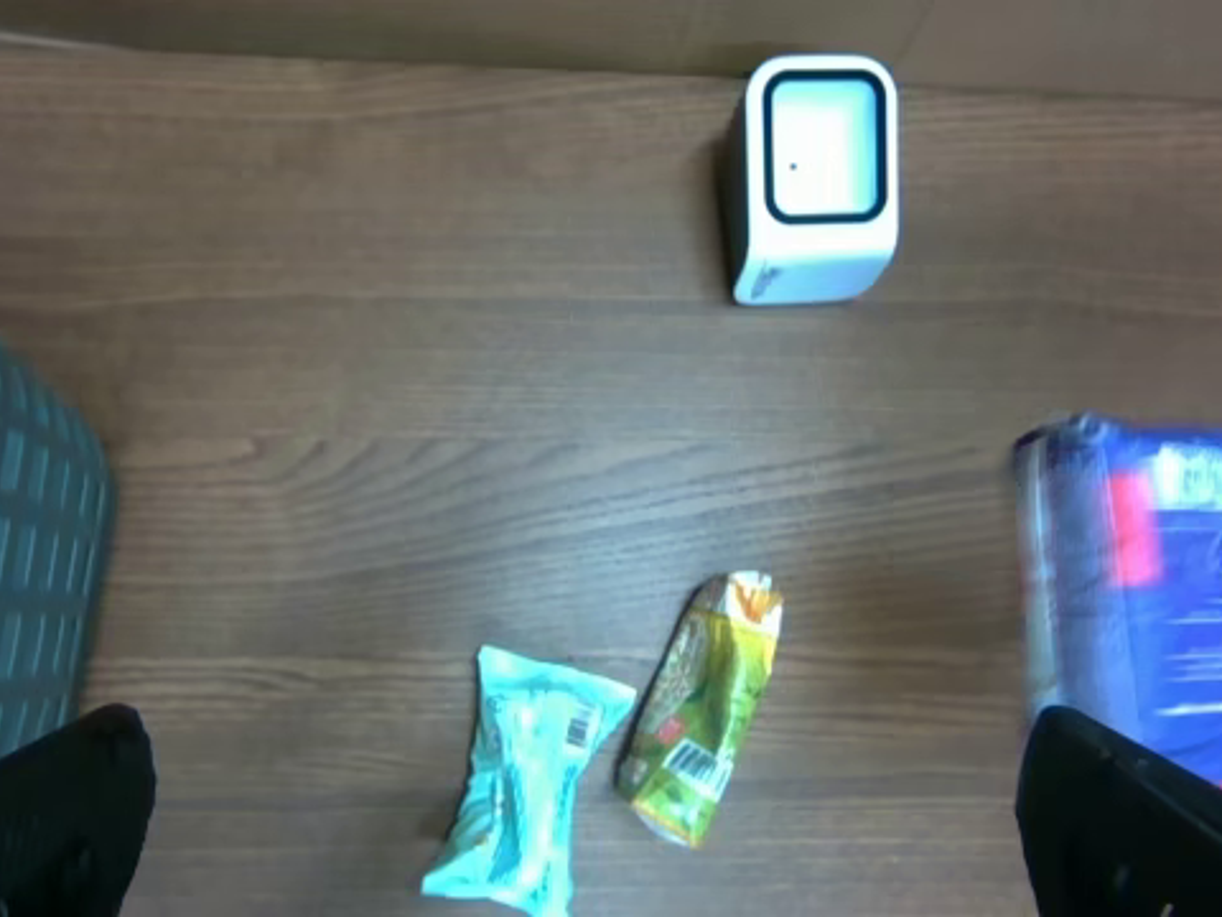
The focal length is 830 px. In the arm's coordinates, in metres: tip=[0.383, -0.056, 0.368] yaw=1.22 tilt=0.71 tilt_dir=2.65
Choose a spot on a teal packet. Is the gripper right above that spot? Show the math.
Teal packet: pixel (553, 709)
Where the gripper would land: (493, 684)
Offset right in the picture ≈ 0.031 m
Offset up in the picture ≈ -0.013 m
Picture right, in the arm's axes = (cos(yaw), sin(yaw)) = (cos(1.22), sin(1.22)) = (0.344, 0.939)
Picture up, in the arm's axes = (-sin(yaw), cos(yaw)) = (-0.939, 0.344)
Move = offset right × picture right + offset up × picture up = 0.031 × (0.344, 0.939) + (-0.013) × (-0.939, 0.344) = (0.023, 0.025) m
Target = tip + move = (0.383, -0.056) + (0.023, 0.025) = (0.406, -0.031) m
Length of the move = √(0.023² + 0.025²) = 0.034 m
Lined up (within 0.02 m)? 0.034 ≥ 0.02, so no
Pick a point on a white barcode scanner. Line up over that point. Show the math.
White barcode scanner: pixel (808, 164)
Where the gripper would land: (493, 684)
Offset right in the picture ≈ 0.166 m
Offset up in the picture ≈ 0.285 m
Picture right, in the arm's axes = (cos(yaw), sin(yaw)) = (cos(1.22), sin(1.22)) = (0.344, 0.939)
Picture up, in the arm's axes = (-sin(yaw), cos(yaw)) = (-0.939, 0.344)
Move = offset right × picture right + offset up × picture up = 0.166 × (0.344, 0.939) + 0.285 × (-0.939, 0.344) = (-0.211, 0.254) m
Target = tip + move = (0.383, -0.056) + (-0.211, 0.254) = (0.172, 0.198) m
Length of the move = √((-0.211)² + 0.254²) = 0.330 m
Lined up before the move (within 0.02 m)? 0.330 ≥ 0.02, so no
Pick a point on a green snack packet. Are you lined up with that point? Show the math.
Green snack packet: pixel (688, 737)
Where the gripper would land: (493, 684)
Offset right in the picture ≈ 0.098 m
Offset up in the picture ≈ -0.025 m
Picture right, in the arm's axes = (cos(yaw), sin(yaw)) = (cos(1.22), sin(1.22)) = (0.344, 0.939)
Picture up, in the arm's axes = (-sin(yaw), cos(yaw)) = (-0.939, 0.344)
Move = offset right × picture right + offset up × picture up = 0.098 × (0.344, 0.939) + (-0.025) × (-0.939, 0.344) = (0.057, 0.083) m
Target = tip + move = (0.383, -0.056) + (0.057, 0.083) = (0.440, 0.027) m
Length of the move = √(0.057² + 0.083²) = 0.101 m
Lined up (within 0.02 m)? 0.101 ≥ 0.02, so no
